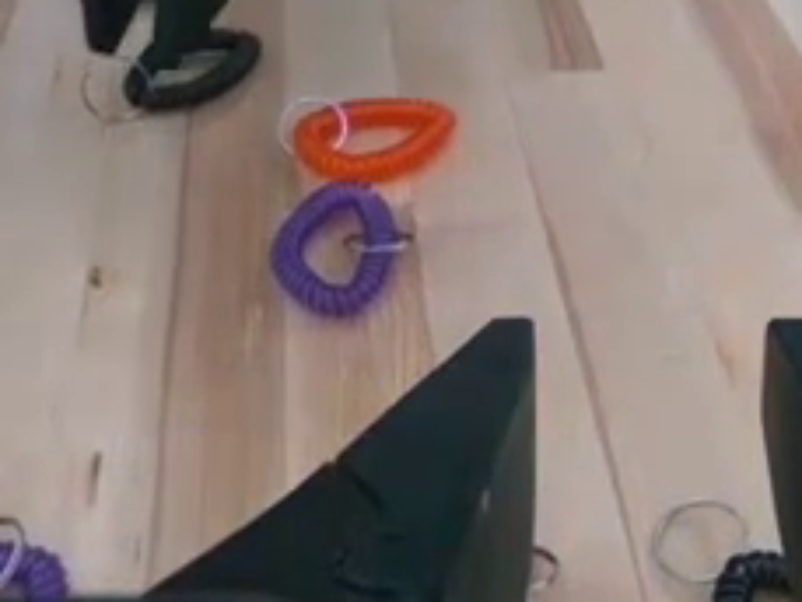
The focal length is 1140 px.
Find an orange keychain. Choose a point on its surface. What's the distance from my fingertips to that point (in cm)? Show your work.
Where the fingertips would meet: at (659, 376), depth ≈ 11.0 cm
Orange keychain: at (372, 113), depth ≈ 43.3 cm
Forward = object depth - fingertip depth = 43.3 - 11.0 = 32.3 cm
Right of the fingertips ≈ -7.9 cm
Down from the fingertips ≈ -4.3 cm
Distance = sqrt(forward^2 + right^2 + down^2) = sqrt(32.3^2 + (-7.9)^2 + (-4.3)^2) = 33.5 cm
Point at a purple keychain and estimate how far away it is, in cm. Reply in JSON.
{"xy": [330, 295], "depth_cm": 36.2}
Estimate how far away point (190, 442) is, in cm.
31.7
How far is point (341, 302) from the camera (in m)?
0.360
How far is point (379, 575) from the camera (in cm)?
6.0
